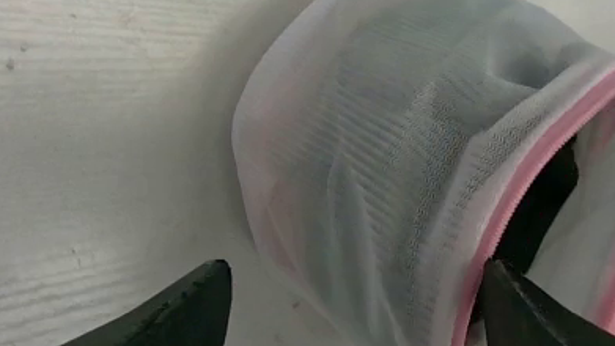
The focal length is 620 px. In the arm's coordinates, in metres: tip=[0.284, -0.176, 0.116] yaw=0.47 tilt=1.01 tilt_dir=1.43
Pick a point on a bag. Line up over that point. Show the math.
Bag: pixel (405, 180)
Going straight down, the gripper lands at: (174, 214)
Offset right in the picture ≈ 0.019 m
Offset up in the picture ≈ 0.020 m
Picture right, in the arm's axes = (cos(yaw), sin(yaw)) = (cos(0.47), sin(0.47)) = (0.892, 0.453)
Picture up, in the arm's axes = (-sin(yaw), cos(yaw)) = (-0.453, 0.892)
Move = offset right × picture right + offset up × picture up = 0.019 × (0.892, 0.453) + 0.020 × (-0.453, 0.892) = (0.008, 0.026) m
New position = tip + move = (0.284, -0.176) + (0.008, 0.026) = (0.292, -0.150) m
Distance to move = √(0.008² + 0.026²) = 0.027 m
Lined up to begin with (within 0.02 m)? 0.027 ≥ 0.02, so no
